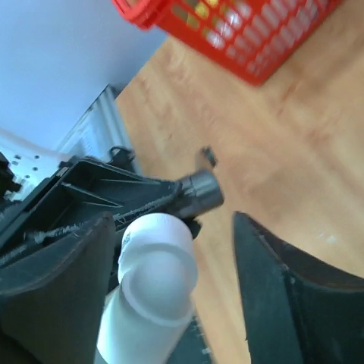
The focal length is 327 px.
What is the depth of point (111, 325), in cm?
14.2
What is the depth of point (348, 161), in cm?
37.6
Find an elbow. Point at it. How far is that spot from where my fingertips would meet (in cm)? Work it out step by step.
Where the fingertips would meet: pixel (161, 219), depth ≈ 14.9 cm
Elbow: pixel (156, 281), depth ≈ 14.3 cm
Ahead = object depth − fingertip depth = 14.3 − 14.9 = -0.6 cm
Right of the fingertips ≈ -0.2 cm
Down from the fingertips ≈ 2.6 cm
Straight-line distance = √(ahead² + right² + down²) = √((-0.6)² + (-0.2)² + 2.6²) = 2.7 cm
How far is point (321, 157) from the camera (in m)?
0.40
